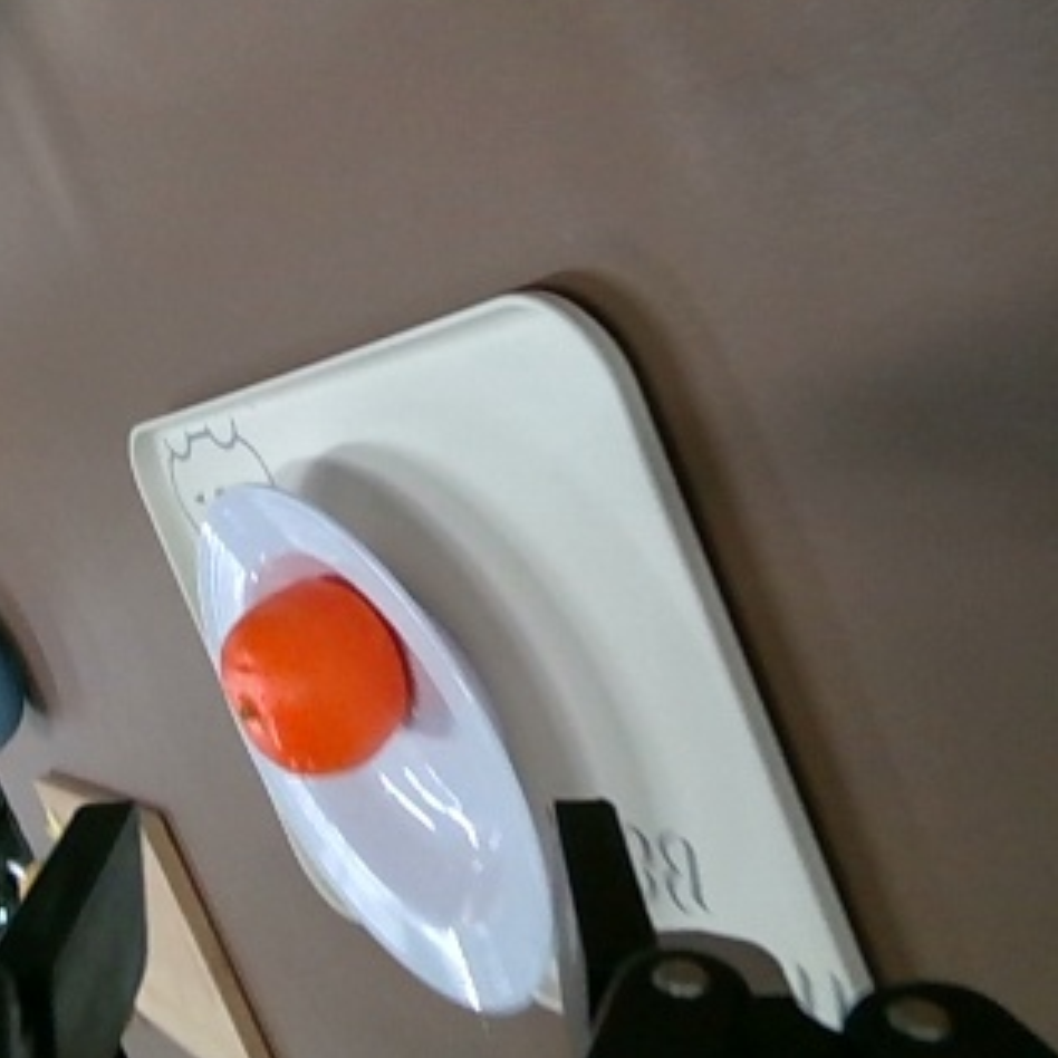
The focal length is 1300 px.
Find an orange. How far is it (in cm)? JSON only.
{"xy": [316, 674], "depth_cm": 47.9}
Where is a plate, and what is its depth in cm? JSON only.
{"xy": [440, 865], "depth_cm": 55.6}
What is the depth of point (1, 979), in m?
0.116
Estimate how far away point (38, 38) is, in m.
0.594
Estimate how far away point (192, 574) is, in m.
0.669
